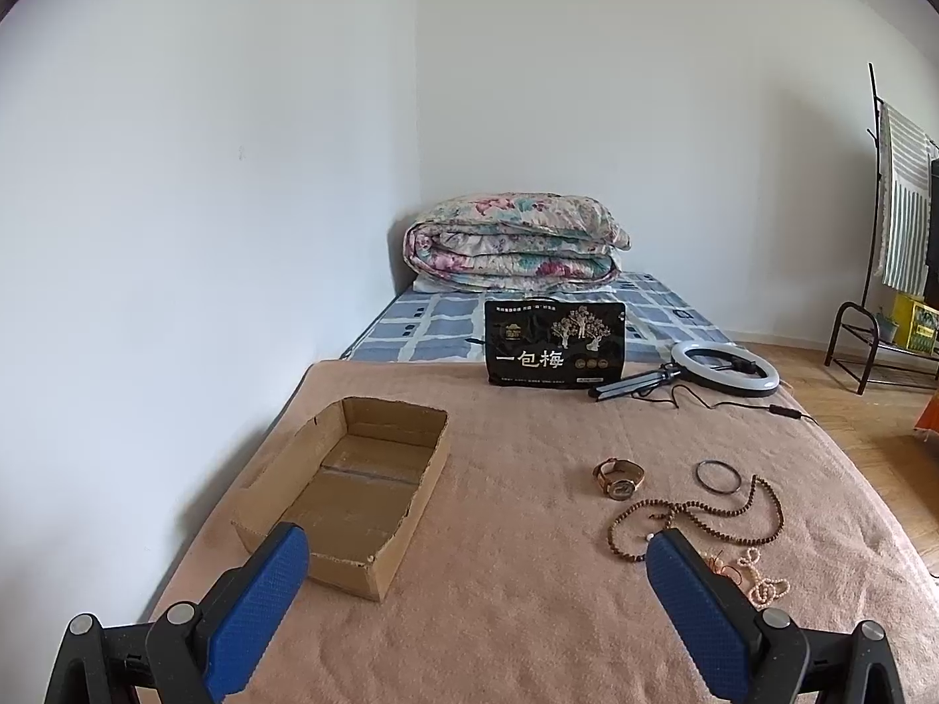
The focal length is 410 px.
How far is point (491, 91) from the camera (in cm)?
131.3
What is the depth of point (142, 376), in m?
0.344
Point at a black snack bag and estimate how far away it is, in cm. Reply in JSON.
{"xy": [539, 342], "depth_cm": 66.8}
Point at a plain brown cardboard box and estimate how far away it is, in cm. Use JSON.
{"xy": [356, 476], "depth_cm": 49.7}
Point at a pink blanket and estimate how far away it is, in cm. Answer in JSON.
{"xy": [521, 662], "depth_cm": 29.5}
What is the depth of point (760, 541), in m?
0.367
